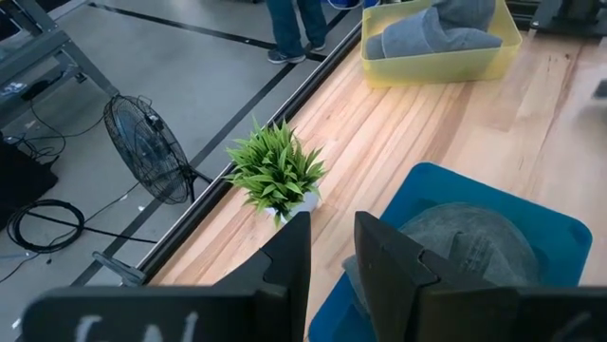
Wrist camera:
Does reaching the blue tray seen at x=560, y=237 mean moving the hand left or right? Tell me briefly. Relative to the gripper, the blue tray seen at x=560, y=237 is on the right.
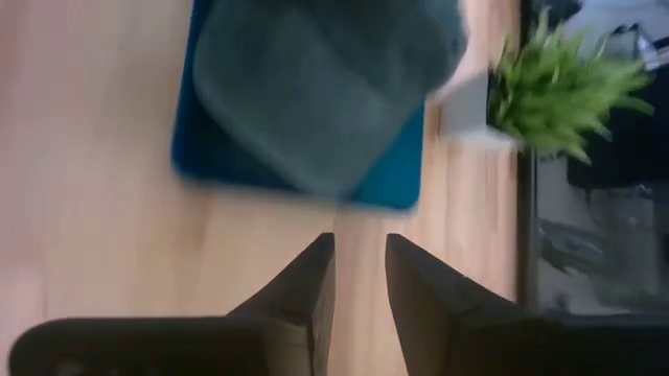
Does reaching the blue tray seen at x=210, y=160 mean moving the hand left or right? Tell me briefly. Relative to the gripper, the blue tray seen at x=210, y=160 is on the left.
